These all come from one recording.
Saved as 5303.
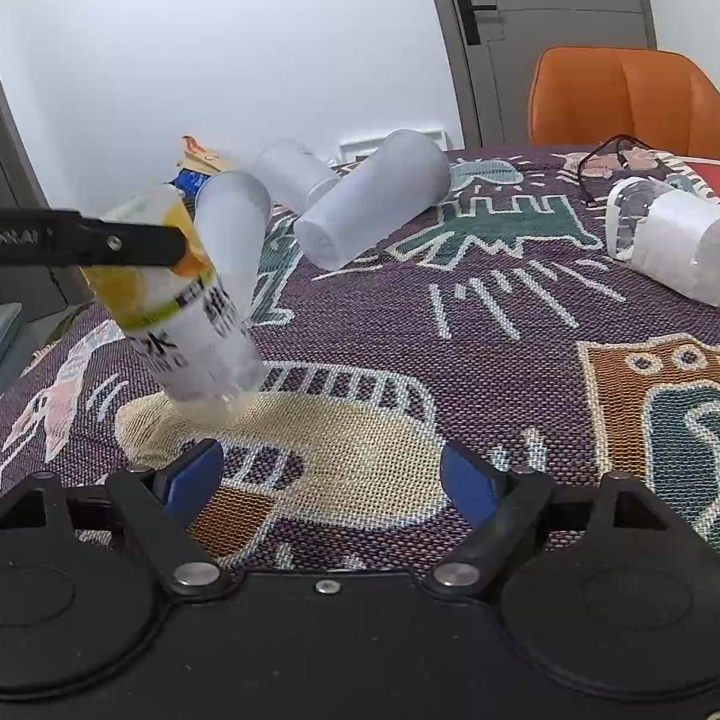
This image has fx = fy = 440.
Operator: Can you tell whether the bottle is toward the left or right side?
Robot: Left
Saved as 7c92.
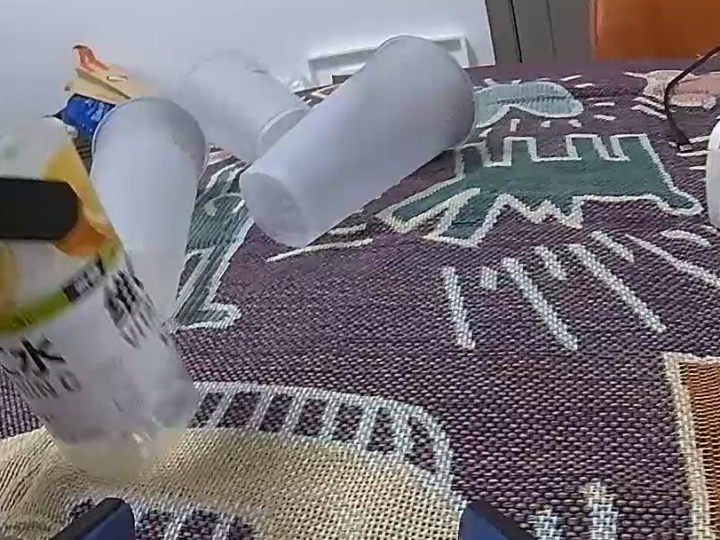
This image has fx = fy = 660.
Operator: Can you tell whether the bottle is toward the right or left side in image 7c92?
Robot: Left
